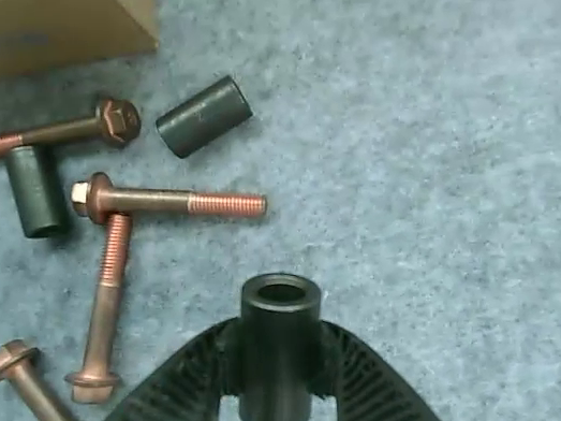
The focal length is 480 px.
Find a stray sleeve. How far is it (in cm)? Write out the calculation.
Position in the image: (203, 116)
Edge pixels: (165, 142), (242, 94)
Apparent span = √((242 - 165)² + (142 - 94)²) = 91 px
True span ≈ 3.4 cm
Distance = focal length · true span / apparent span = 480 · 3.4 / 91 = 17.9 cm
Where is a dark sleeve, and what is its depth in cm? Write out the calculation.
Position in the image: (39, 190)
Edge pixels: (26, 147), (50, 237)
Apparent span = √((50 - 26)² + (237 - 147)²) = 93 px
True span ≈ 3.7 cm
Distance = focal length · true span / apparent span = 480 · 3.7 / 93 = 19.1 cm
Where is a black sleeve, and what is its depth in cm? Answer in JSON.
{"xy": [278, 359], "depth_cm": 10.7}
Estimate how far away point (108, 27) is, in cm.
18.2
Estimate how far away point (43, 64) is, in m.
0.205
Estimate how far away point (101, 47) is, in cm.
19.6
